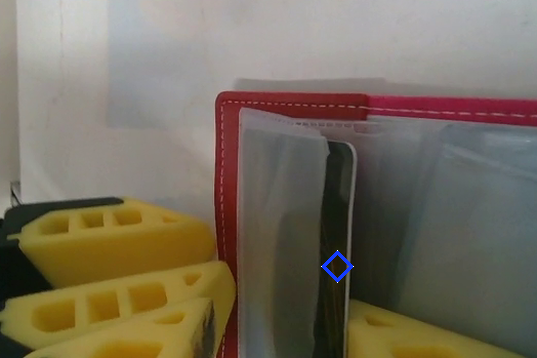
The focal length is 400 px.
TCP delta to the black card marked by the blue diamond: right by 13 millimetres; up by 18 millimetres; back by 3 millimetres
